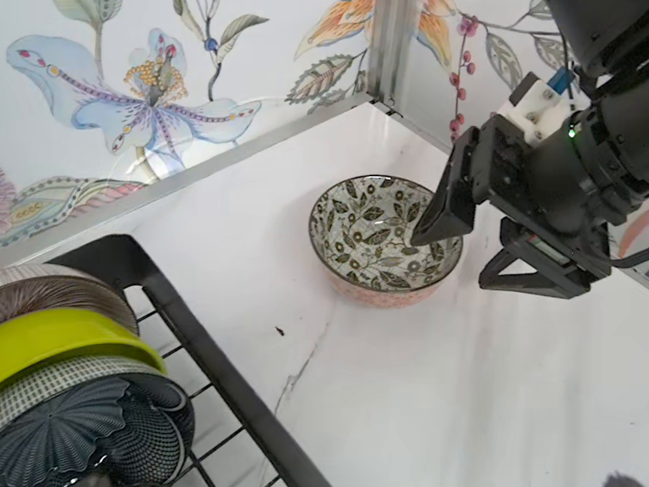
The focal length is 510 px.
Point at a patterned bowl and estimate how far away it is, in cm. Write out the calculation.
Pixel: (388, 273)
Edge pixels: (344, 181), (422, 300)
Size in pixels = sqrt((422 - 344)^2 + (300 - 181)^2) = 142 px
Physical size ≈ 11.4 cm
Depth = focal length * physical size / size in pixels = 510 * 11.4 / 142 = 40.9 cm
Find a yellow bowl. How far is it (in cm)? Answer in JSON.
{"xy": [51, 336], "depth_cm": 23.7}
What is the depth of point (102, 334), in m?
0.249
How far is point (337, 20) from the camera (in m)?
0.582
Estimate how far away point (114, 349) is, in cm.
25.1
